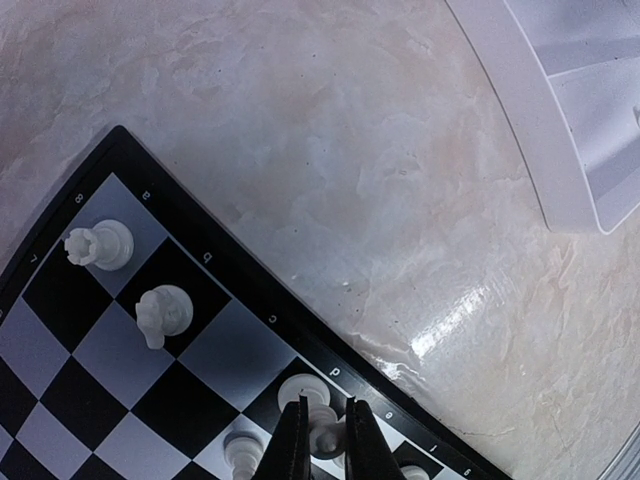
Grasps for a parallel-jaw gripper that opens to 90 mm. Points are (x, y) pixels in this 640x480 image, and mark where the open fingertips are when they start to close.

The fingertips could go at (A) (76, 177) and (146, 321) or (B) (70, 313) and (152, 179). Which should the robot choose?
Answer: B

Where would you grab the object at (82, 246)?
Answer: [[87, 206], [130, 282]]

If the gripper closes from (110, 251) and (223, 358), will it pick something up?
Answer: No

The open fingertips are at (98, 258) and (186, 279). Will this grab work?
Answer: No

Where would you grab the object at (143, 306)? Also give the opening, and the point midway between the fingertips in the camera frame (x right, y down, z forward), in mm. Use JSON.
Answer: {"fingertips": [[127, 314], [212, 304]], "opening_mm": 31, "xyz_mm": [-51, 23, 109]}

